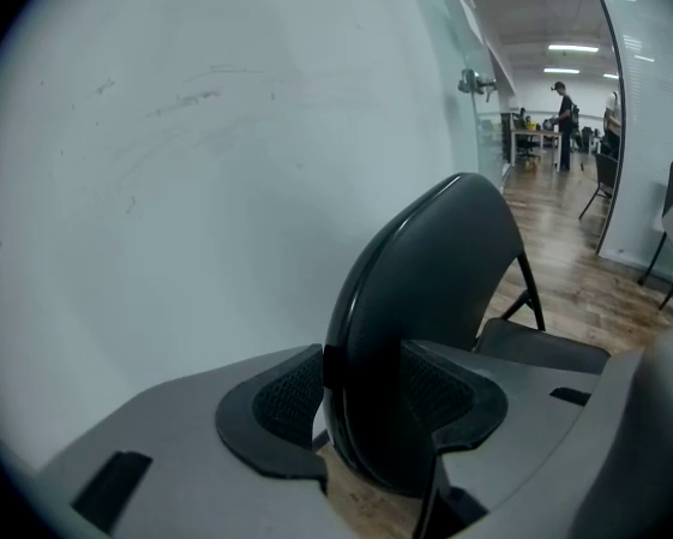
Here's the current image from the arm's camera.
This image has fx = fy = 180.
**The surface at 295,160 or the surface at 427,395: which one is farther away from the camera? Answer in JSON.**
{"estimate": "surface at 295,160"}

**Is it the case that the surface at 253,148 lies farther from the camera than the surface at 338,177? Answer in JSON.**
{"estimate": false}

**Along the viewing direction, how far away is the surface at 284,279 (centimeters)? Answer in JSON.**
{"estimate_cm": 31.8}

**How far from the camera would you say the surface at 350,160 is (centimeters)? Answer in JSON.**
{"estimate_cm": 31.9}

